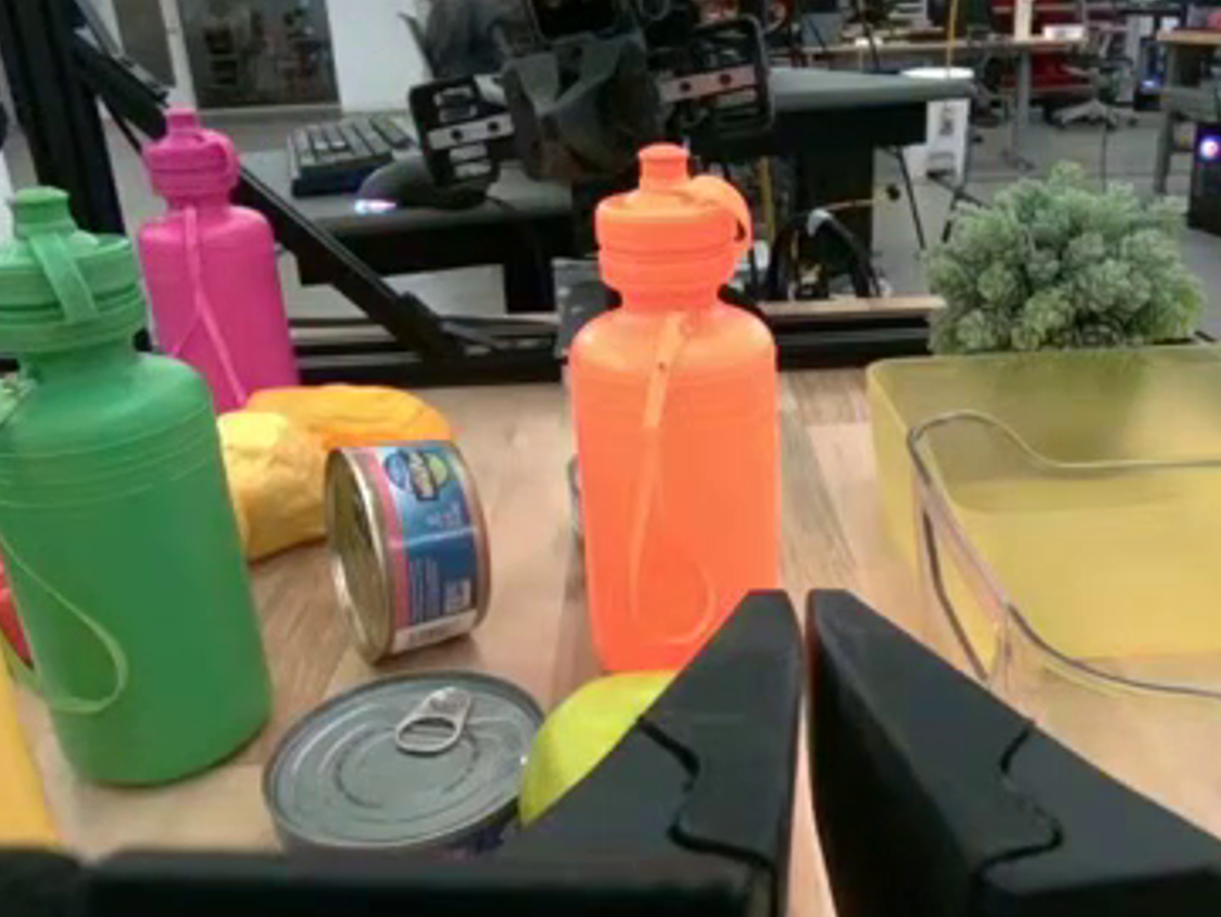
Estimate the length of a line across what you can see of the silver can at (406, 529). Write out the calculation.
Actual size ~ 7.8 cm
Edges: (392, 444), (425, 644)
Apparent size = sqrt((425 - 392)**2 + (644 - 444)**2) = 203 px
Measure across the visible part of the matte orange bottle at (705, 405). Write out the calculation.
Actual size ~ 6.4 cm
Edges: (577, 409), (776, 404)
Apparent size = sqrt((776 - 577)**2 + (409 - 404)**2) = 199 px
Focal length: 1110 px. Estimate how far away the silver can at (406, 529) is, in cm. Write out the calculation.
Depth = focal length * actual size / apparent size = 1110 * 7.8 / 203 = 42.7 cm
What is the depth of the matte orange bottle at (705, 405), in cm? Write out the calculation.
Depth = focal length * actual size / apparent size = 1110 * 6.4 / 199 = 35.7 cm
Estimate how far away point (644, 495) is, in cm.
35.3
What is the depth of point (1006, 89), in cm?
546.0
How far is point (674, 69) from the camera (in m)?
0.550
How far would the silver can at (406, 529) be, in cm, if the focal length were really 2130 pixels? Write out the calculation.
Depth = focal length * actual size / apparent size = 2130 * 7.8 / 203 = 81.8 cm
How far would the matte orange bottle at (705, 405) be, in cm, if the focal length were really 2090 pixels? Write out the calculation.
Depth = focal length * actual size / apparent size = 2090 * 6.4 / 199 = 67.2 cm
